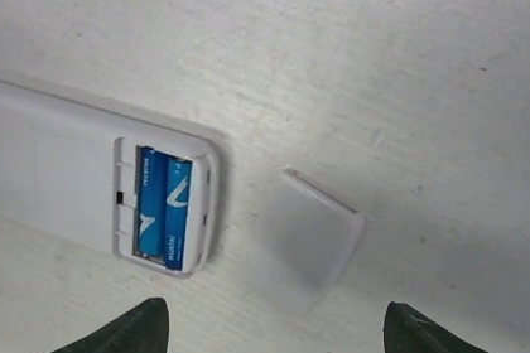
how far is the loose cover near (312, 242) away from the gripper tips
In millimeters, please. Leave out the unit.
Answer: 41
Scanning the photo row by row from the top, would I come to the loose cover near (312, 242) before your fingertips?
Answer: yes
